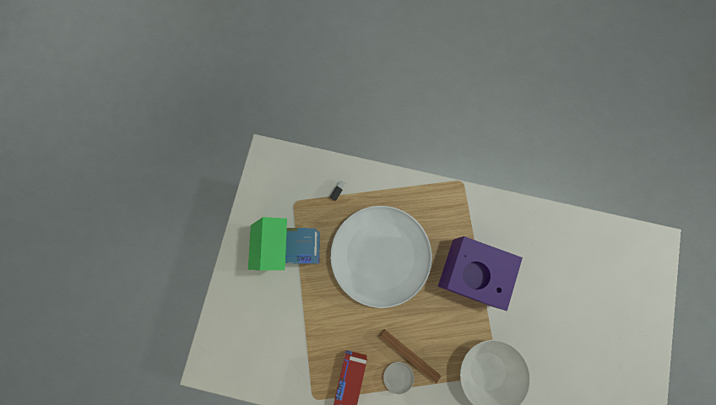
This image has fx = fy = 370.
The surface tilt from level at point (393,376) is 0°.
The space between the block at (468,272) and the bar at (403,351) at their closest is 129 millimetres.
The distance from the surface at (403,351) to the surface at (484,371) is 158 millimetres.
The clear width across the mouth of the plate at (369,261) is 193 millimetres.
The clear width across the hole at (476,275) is 50 millimetres.
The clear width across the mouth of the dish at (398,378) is 55 millimetres.
